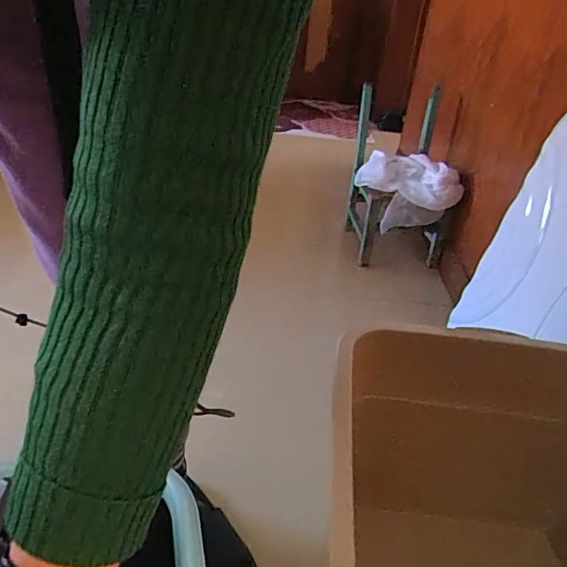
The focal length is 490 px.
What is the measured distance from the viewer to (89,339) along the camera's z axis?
0.775 feet

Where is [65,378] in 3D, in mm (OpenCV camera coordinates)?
(-106, 46, 240)

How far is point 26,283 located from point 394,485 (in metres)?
1.979

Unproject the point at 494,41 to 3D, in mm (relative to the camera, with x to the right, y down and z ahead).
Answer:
(582, -666, 1359)

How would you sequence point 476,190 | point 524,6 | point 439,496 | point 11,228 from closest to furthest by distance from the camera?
point 439,496 → point 524,6 → point 476,190 → point 11,228

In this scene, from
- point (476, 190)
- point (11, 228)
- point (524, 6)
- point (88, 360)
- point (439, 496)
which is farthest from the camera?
point (11, 228)

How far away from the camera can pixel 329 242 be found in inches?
78.91

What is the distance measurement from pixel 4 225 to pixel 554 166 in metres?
2.356

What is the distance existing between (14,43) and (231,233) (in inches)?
11.50

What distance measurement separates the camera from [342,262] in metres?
1.930

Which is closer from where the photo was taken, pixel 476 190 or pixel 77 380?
pixel 77 380

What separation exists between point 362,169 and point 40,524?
146.5 cm

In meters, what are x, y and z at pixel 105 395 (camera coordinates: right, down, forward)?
(-0.084, 0.053, 0.233)

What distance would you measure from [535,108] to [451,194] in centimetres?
33.8

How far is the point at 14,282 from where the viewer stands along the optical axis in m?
2.325

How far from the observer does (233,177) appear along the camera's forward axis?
251 millimetres

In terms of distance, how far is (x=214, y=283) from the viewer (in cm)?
26.3

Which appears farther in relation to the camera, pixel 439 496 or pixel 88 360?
pixel 439 496

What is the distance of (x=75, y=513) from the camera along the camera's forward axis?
9.33 inches

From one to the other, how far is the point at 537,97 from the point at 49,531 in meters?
1.220

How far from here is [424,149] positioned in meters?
1.611

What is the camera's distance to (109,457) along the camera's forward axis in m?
0.239

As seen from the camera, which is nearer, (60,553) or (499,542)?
(60,553)
